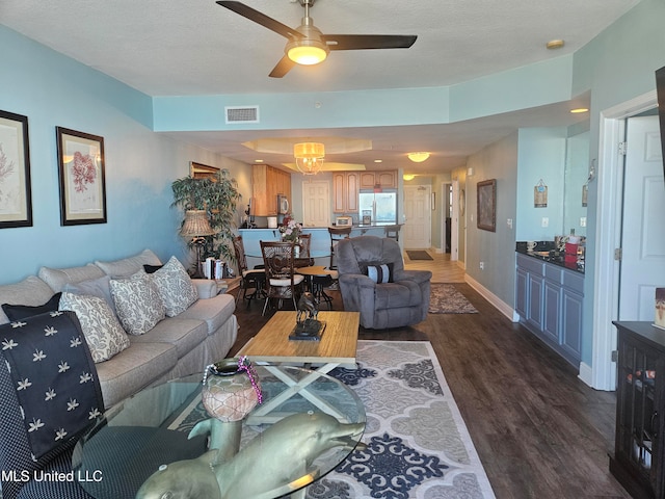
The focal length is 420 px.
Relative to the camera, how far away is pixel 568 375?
3.42 metres

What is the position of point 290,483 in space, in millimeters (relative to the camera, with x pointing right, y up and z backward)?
(-128, -710, -1285)

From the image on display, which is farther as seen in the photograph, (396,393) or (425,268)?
(425,268)

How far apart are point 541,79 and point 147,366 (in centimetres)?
382

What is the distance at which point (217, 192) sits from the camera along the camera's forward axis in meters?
4.93

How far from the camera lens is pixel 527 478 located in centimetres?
212

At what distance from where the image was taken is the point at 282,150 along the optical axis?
691 cm

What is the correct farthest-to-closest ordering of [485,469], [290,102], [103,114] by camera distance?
[290,102] → [103,114] → [485,469]

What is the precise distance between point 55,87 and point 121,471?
2995 mm

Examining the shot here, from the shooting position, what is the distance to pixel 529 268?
4535 mm

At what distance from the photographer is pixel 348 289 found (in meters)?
4.71

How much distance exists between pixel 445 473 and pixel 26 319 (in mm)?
2018

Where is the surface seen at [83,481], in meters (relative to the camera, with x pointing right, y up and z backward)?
(-0.80, -0.75, -1.37)

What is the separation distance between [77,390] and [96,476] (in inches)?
16.5

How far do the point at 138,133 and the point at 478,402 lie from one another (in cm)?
403

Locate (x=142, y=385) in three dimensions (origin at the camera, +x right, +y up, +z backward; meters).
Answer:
(-1.12, -0.80, -2.50)

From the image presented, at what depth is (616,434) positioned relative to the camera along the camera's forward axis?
83.0 inches

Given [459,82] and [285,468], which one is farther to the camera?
[459,82]

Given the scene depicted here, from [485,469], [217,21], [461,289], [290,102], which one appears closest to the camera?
[485,469]

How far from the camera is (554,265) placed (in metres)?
3.90

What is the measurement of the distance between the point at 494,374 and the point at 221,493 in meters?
2.75

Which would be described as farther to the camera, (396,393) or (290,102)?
(290,102)

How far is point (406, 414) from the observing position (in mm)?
2766
